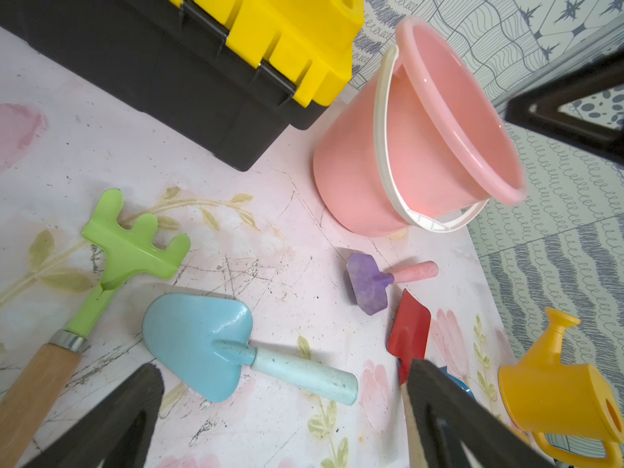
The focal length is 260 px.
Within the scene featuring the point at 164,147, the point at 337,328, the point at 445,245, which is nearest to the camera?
the point at 164,147

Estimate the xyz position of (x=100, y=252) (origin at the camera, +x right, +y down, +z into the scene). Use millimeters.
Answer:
(-160, 13, 183)

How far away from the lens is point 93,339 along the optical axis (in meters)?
0.17

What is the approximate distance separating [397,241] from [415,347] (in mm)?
160

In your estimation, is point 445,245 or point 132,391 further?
point 445,245

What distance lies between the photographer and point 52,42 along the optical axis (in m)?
0.19

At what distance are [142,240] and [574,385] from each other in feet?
2.03

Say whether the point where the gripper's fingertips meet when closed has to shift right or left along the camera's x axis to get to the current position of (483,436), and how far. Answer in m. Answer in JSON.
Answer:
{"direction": "right", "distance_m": 0.051}

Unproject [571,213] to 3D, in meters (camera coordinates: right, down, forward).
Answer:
(0.551, -0.042, 0.622)

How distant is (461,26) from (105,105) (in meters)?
0.64

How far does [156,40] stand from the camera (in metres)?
0.18

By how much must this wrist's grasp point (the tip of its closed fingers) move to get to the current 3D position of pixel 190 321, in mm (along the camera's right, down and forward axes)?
(-87, 17, 105)

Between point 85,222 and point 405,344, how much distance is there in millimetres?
377

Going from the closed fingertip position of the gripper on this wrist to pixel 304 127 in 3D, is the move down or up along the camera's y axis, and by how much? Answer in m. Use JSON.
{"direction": "up", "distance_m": 0.133}

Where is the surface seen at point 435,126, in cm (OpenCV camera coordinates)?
(10.0, -8.3, 22.5)

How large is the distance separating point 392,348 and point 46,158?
0.40 m

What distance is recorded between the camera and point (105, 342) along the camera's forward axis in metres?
0.17

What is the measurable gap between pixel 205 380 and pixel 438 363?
1.162ft

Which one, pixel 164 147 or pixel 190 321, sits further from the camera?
pixel 164 147

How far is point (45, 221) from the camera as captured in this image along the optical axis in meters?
0.17

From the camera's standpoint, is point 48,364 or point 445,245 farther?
point 445,245

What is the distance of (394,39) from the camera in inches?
21.27

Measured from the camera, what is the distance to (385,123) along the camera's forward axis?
0.789ft

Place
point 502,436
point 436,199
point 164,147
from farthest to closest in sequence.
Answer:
point 436,199 → point 164,147 → point 502,436

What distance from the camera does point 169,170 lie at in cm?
24.2

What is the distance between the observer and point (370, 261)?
14.91 inches

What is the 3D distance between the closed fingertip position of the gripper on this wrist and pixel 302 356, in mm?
185
